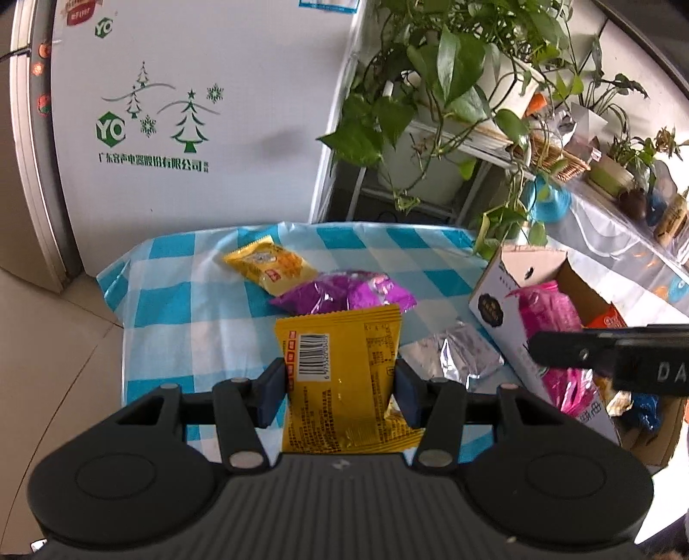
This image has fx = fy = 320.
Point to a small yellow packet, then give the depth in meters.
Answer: column 267, row 267, 0.316 m
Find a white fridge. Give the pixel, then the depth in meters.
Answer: column 194, row 108, 0.332 m
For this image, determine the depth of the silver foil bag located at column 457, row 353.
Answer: 0.257 m.
